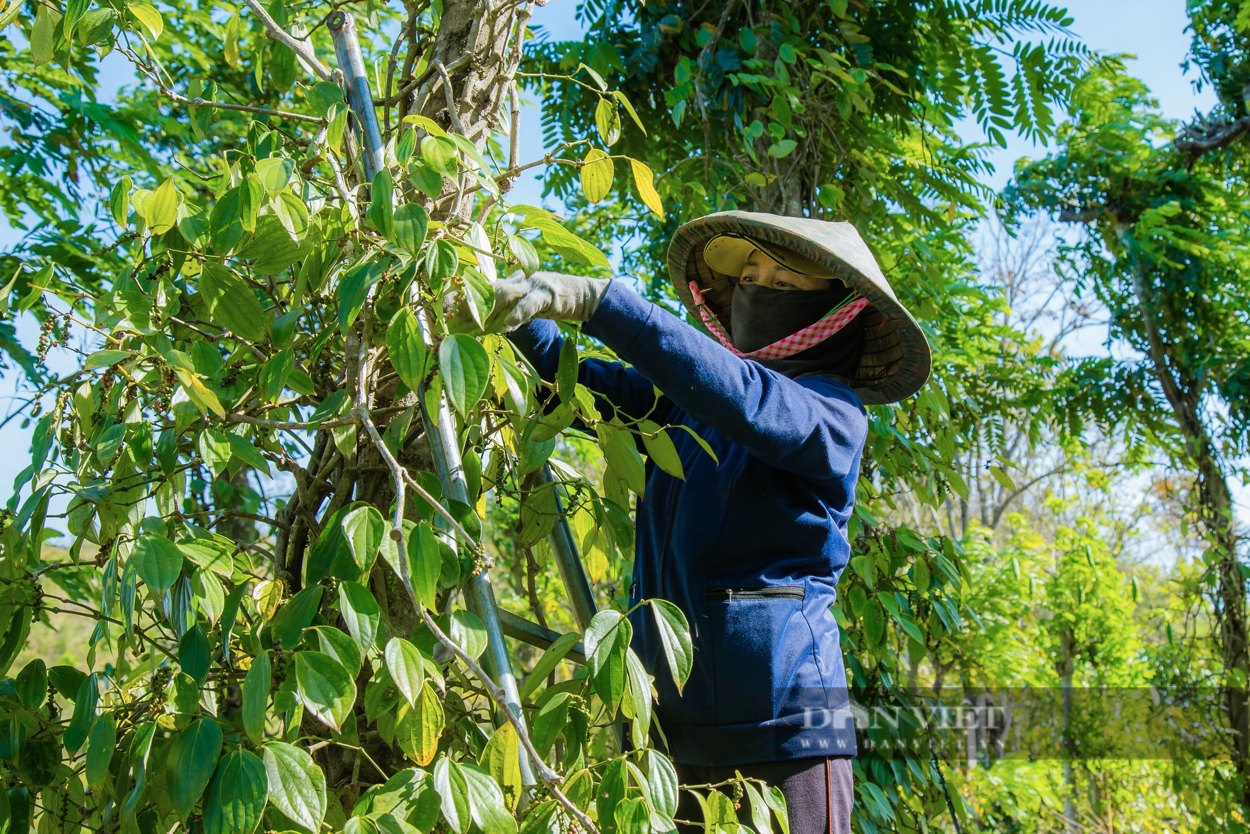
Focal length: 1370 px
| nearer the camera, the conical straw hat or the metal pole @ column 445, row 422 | the metal pole |
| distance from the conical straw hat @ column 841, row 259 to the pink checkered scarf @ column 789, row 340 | 16 centimeters |
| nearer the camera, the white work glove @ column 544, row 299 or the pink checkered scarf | the white work glove |
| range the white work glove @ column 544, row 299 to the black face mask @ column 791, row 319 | 65 centimeters |
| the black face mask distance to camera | 227 centimeters |
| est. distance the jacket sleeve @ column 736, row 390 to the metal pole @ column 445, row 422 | 39 centimeters |
